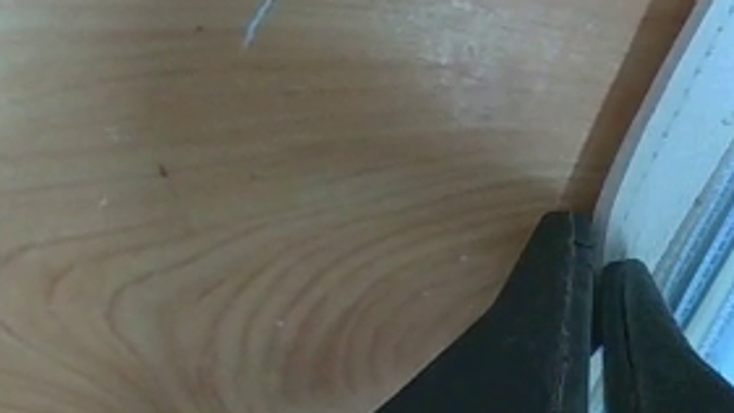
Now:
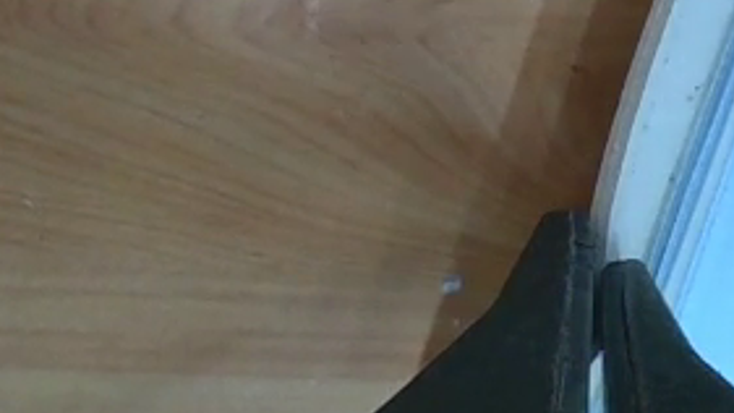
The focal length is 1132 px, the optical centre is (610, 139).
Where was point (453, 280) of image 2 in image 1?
out of view
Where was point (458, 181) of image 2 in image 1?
out of view
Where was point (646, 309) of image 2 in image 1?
on the gripper
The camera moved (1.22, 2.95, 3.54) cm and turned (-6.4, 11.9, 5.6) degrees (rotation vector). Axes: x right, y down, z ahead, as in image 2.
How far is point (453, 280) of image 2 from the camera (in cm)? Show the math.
Match in image 1: out of view, so can't triangulate
Depth ≈ 15.6 cm
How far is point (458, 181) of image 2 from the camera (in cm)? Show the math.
Match in image 1: out of view, so can't triangulate
Depth ≈ 15.1 cm
